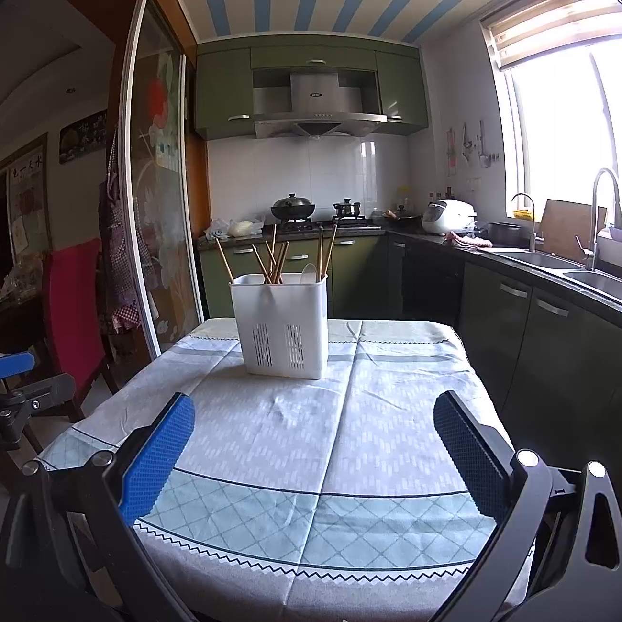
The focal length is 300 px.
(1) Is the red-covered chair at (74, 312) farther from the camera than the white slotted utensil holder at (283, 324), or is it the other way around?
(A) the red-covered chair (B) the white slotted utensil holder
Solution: A
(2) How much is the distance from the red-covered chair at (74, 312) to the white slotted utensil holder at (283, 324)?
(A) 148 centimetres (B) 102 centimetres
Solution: B
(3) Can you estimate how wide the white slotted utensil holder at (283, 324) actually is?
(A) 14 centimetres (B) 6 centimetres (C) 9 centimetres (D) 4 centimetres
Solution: A
